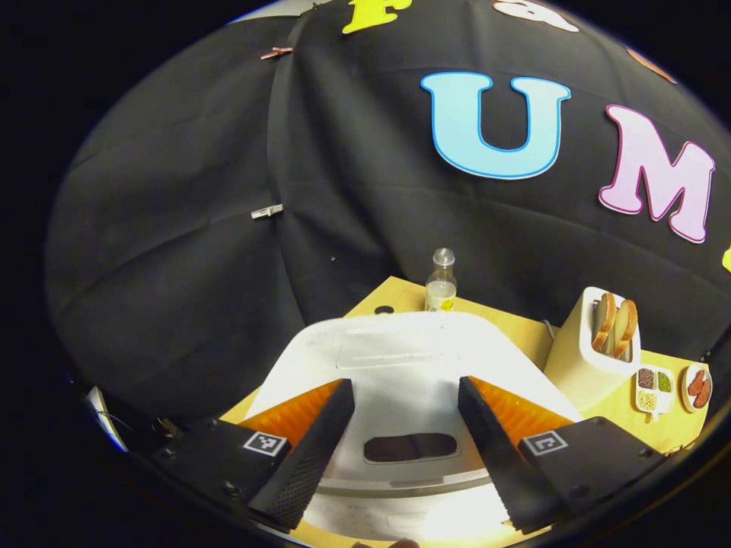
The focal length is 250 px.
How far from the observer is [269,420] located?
0.095 meters

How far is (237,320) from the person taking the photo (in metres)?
0.757

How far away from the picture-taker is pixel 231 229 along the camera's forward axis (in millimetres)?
657

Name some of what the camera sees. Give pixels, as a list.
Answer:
- white plastic rice cooker (400, 380)

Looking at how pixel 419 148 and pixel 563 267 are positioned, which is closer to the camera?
pixel 563 267

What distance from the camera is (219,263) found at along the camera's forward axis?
662 millimetres

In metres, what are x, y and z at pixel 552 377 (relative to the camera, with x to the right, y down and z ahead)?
(0.308, 0.203, 0.284)

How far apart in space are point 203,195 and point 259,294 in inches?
16.53

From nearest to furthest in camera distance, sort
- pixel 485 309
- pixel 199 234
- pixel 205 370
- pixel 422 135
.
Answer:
pixel 422 135 → pixel 485 309 → pixel 199 234 → pixel 205 370

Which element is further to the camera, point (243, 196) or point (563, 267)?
point (243, 196)

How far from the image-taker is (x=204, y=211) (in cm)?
57.5

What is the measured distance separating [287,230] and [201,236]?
29.0 cm

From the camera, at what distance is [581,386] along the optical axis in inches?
8.52

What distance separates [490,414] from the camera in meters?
0.090

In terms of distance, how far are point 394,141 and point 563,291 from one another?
56.1 centimetres

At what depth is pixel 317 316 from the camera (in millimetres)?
914

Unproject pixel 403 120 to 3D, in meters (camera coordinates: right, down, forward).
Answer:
(0.073, -0.409, 0.459)

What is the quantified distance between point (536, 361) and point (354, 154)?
67.9cm
